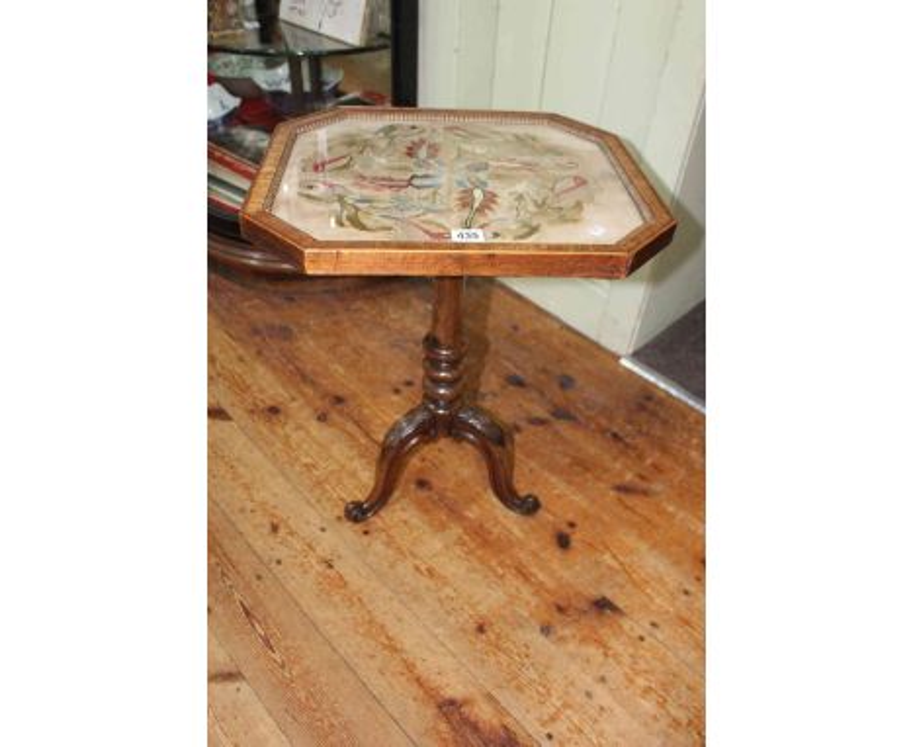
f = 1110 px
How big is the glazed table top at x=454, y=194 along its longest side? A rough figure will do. 0.6 m
